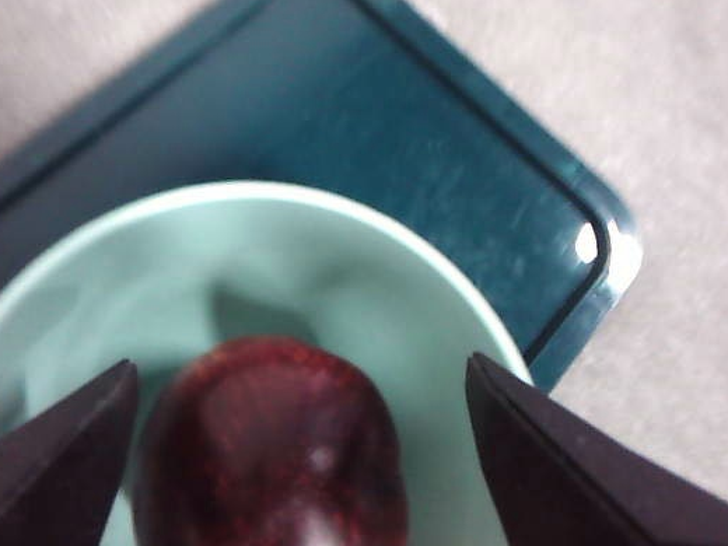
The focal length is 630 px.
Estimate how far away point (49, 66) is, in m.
0.202
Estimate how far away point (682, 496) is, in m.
0.075
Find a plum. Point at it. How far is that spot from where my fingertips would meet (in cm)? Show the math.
Where the fingertips would meet: pixel (309, 375), depth ≈ 12.3 cm
Plum: pixel (273, 452), depth ≈ 11.7 cm
Ahead = object depth − fingertip depth = 11.7 − 12.3 = -0.6 cm
Right of the fingertips ≈ -0.7 cm
Down from the fingertips ≈ 1.3 cm
Distance = √(ahead² + right² + down²) = √((-0.6)² + (-0.7)² + 1.3²) = 1.6 cm
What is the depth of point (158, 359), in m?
0.175
